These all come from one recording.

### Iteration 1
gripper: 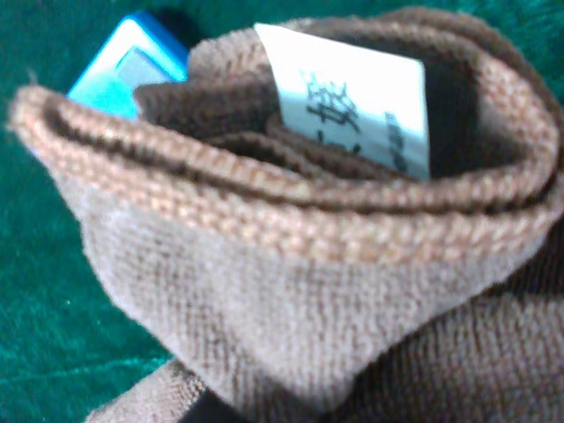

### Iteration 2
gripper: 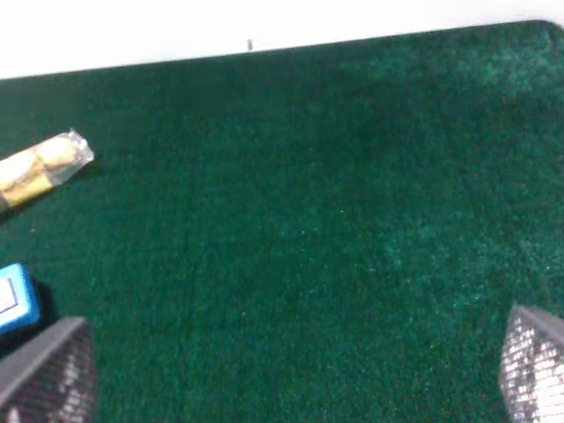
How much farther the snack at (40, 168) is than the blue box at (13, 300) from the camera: 113 mm.
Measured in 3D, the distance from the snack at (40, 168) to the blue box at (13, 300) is 162 mm.
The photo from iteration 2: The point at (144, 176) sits 540 mm from the camera.
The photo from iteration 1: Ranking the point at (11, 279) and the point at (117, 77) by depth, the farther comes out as the point at (11, 279).
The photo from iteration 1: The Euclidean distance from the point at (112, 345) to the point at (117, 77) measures 222 mm.
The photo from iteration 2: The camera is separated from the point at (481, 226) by 467 mm.
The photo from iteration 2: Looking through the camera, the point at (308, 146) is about 548 mm away.
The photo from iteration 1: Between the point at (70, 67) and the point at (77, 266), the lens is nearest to the point at (70, 67).
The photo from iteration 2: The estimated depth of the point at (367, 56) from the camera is 639 mm.
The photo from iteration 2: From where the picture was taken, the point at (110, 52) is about 663 mm away.
